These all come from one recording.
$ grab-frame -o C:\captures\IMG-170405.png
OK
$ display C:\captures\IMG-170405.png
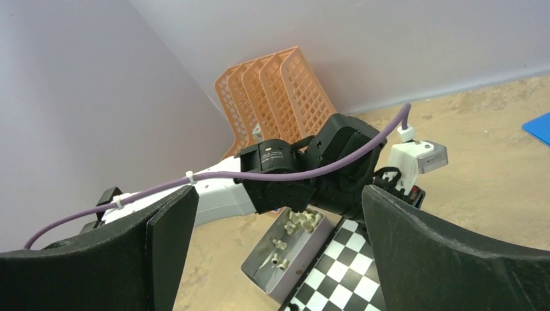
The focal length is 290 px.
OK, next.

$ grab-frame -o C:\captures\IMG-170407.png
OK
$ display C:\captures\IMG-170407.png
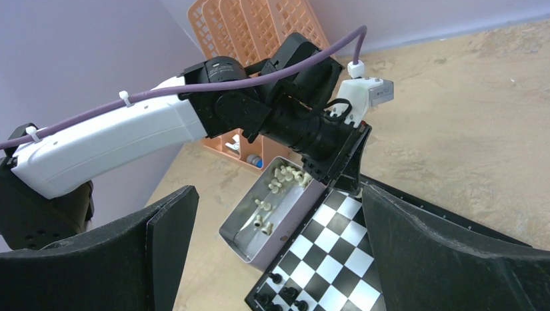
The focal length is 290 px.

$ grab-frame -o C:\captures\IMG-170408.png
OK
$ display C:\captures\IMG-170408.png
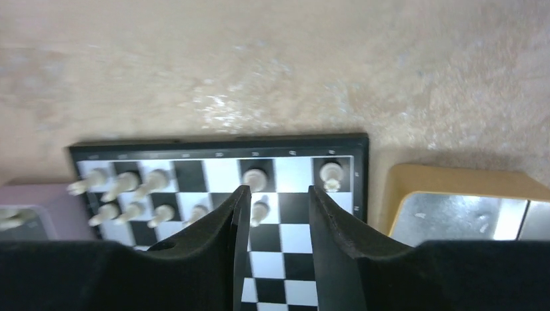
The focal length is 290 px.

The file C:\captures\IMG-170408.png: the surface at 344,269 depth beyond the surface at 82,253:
1.2 inches
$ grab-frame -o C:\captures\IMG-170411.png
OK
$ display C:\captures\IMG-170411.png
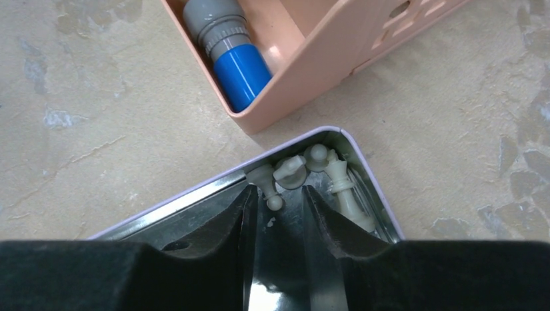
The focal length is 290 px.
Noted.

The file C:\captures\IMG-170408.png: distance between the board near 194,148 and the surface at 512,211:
10.8 inches
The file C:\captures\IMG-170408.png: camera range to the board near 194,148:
10.0 inches
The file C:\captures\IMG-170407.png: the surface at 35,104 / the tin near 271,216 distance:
23.5 inches
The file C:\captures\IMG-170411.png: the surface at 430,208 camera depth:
6.3 inches
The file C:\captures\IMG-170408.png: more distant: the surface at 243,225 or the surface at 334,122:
the surface at 334,122
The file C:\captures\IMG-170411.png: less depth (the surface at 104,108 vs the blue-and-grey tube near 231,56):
the blue-and-grey tube near 231,56
